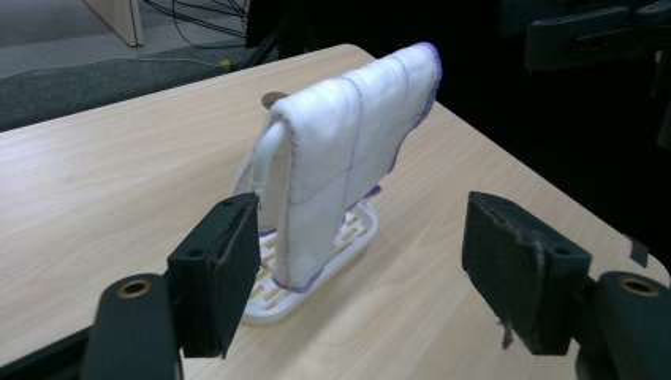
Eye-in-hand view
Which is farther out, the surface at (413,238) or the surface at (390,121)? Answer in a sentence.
I'd go with the surface at (413,238).
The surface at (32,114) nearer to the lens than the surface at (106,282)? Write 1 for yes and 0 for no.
0
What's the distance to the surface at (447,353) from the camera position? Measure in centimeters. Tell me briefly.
30.0 cm from the camera.
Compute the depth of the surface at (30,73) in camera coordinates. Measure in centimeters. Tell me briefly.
117.8 cm.
